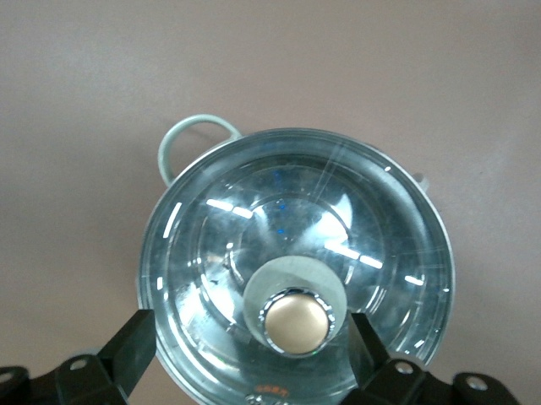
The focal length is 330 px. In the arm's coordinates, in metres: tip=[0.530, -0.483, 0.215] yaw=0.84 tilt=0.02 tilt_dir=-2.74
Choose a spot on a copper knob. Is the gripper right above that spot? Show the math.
Copper knob: pixel (296, 322)
Spot straight below the gripper: (258, 298)
Offset right in the picture ~ 0.023 m
Offset up in the picture ~ -0.008 m
Picture right, in the arm's axes = (cos(yaw), sin(yaw)) = (cos(0.84), sin(0.84)) = (0.667, 0.745)
Picture up, in the arm's axes = (-sin(yaw), cos(yaw)) = (-0.745, 0.667)
Move = offset right * picture right + offset up * picture up = 0.023 * (0.667, 0.745) + (-0.008) * (-0.745, 0.667) = (0.021, 0.012) m
Target = tip + move = (0.530, -0.483) + (0.021, 0.012) = (0.551, -0.471) m
Distance to move = sqrt(0.021**2 + 0.012**2) = 0.024 m
Lined up (within 0.02 m)? 0.024 >= 0.02, so no
